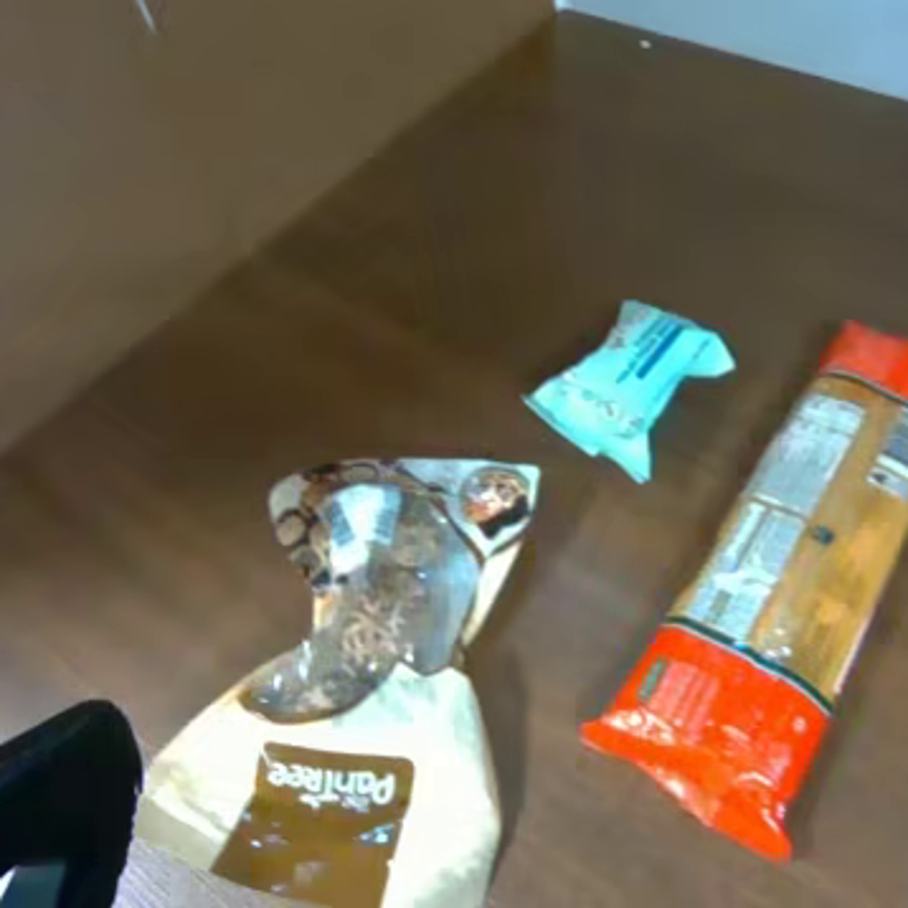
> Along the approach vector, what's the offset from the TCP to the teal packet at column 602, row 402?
About 0.348 metres
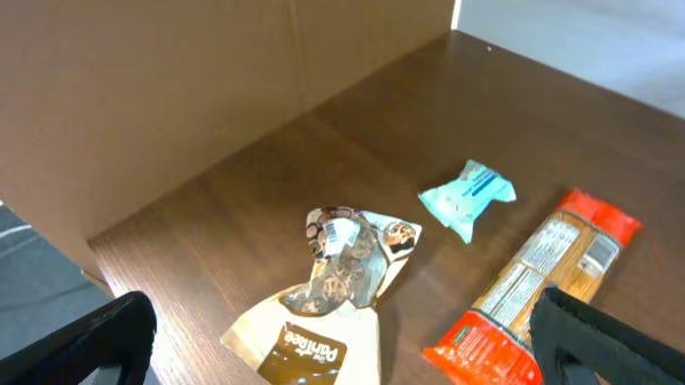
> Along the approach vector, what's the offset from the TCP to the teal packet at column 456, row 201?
About 0.323 metres
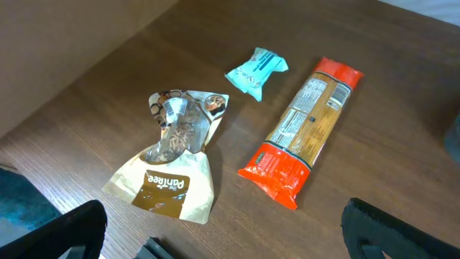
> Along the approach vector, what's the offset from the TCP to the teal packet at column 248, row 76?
About 0.353 metres
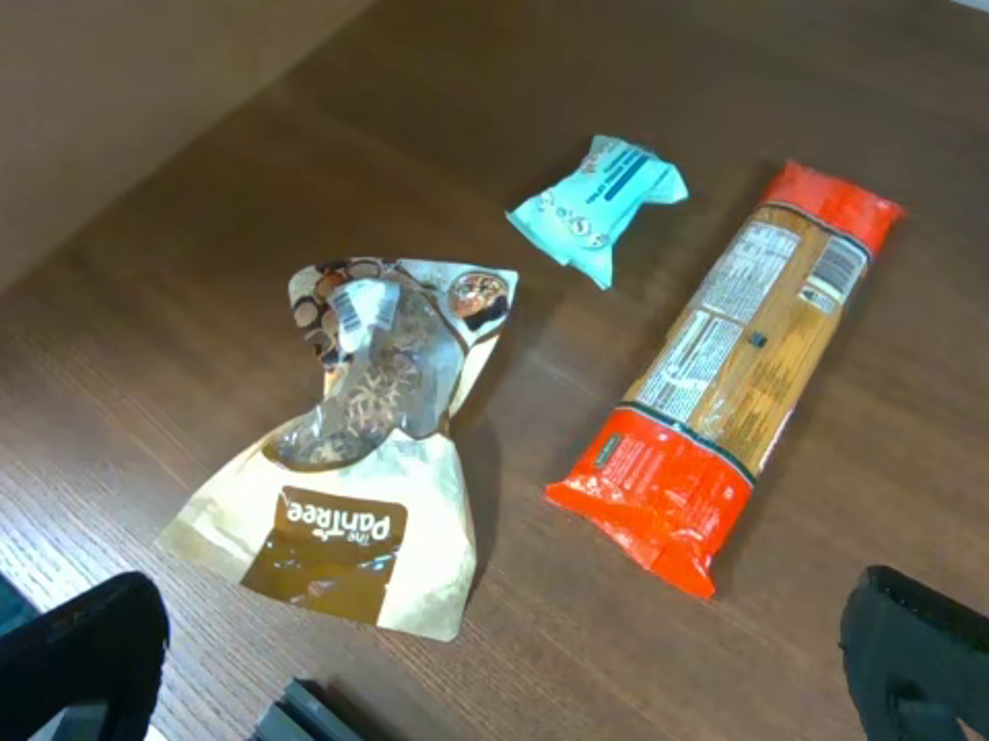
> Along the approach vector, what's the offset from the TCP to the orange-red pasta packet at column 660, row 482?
About 0.217 metres
